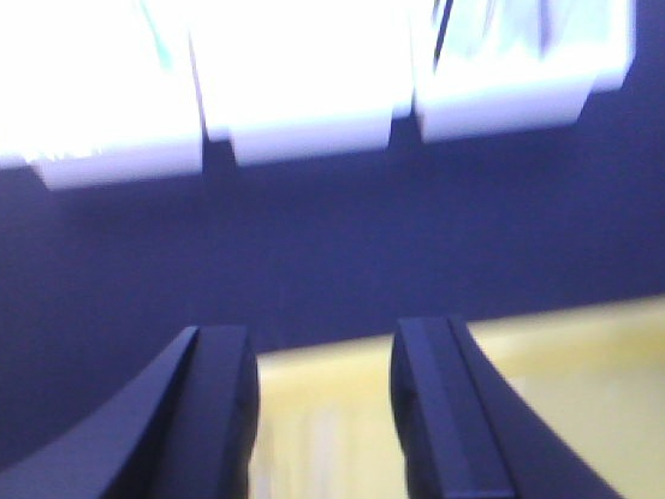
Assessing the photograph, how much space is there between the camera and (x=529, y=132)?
19.04 inches

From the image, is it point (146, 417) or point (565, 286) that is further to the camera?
point (565, 286)

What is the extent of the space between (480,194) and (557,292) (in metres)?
0.095

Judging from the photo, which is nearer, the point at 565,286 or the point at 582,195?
the point at 565,286

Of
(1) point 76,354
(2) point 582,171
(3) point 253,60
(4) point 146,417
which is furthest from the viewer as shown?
(2) point 582,171

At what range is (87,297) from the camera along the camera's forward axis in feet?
1.380

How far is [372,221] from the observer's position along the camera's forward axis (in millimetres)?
442

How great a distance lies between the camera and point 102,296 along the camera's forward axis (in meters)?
0.421

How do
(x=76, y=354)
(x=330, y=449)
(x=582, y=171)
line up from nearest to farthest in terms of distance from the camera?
(x=330, y=449) < (x=76, y=354) < (x=582, y=171)

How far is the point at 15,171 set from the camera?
497 millimetres

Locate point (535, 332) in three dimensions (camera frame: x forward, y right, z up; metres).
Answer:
(0.349, 0.117, -0.048)

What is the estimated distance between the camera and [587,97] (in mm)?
501

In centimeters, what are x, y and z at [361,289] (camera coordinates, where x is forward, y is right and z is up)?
(41.0, 2.0, -2.7)

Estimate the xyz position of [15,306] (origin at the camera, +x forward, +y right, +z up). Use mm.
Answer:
(420, -226, -40)

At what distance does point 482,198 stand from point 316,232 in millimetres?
128

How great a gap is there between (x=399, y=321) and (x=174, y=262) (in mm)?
350

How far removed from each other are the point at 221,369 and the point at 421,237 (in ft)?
1.131

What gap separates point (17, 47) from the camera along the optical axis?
44.5cm

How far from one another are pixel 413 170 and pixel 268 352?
0.612ft

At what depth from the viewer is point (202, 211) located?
0.459 metres

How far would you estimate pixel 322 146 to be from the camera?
0.482 metres

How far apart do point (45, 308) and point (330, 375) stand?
0.711ft

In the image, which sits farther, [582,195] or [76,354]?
[582,195]
